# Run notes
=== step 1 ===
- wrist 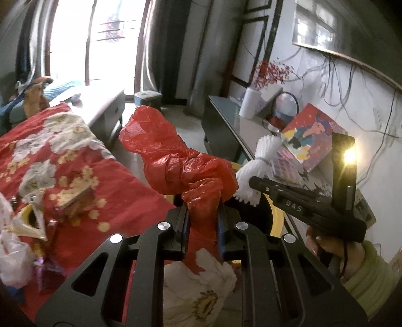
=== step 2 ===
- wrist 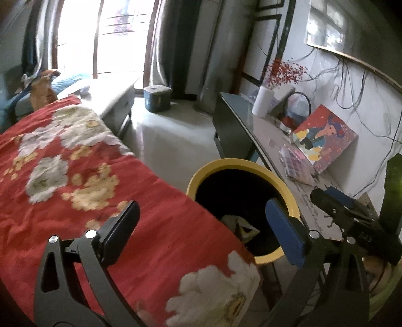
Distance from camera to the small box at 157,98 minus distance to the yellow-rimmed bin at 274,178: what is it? 113.0 centimeters.
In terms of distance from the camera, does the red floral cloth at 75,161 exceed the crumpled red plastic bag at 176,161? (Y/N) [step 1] Y.
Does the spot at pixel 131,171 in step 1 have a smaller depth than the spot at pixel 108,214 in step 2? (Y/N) N.
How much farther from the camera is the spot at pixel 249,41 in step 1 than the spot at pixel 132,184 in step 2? 99.1 centimeters.
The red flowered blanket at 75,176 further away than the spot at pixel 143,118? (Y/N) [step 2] N.
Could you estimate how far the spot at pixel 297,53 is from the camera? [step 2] 75.5 centimeters.
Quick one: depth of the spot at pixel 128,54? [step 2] 160.8 centimeters.
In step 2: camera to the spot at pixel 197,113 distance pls 177.7 centimeters.
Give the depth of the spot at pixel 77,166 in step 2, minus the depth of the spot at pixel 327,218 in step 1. 10.3 centimeters.
